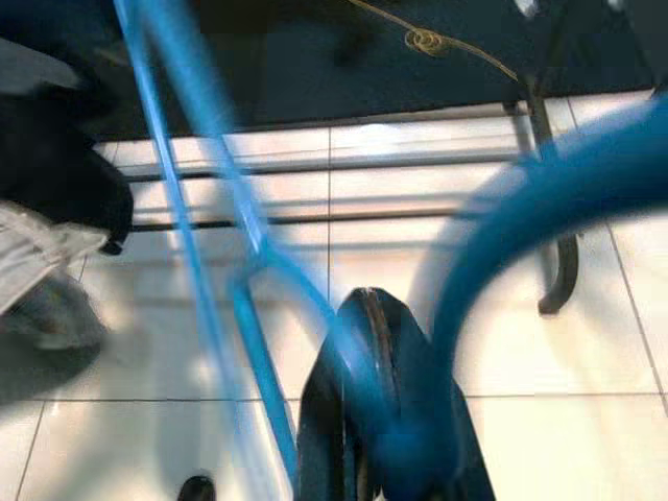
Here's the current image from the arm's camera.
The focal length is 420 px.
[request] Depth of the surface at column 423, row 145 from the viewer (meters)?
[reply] 0.910m
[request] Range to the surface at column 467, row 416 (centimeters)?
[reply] 7.0cm
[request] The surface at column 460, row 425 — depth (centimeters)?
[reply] 6.7cm
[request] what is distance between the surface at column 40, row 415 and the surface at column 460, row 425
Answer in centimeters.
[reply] 94.2cm
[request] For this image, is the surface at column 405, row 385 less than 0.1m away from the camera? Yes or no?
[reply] Yes
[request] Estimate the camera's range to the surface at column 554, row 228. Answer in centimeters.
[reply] 4.8cm
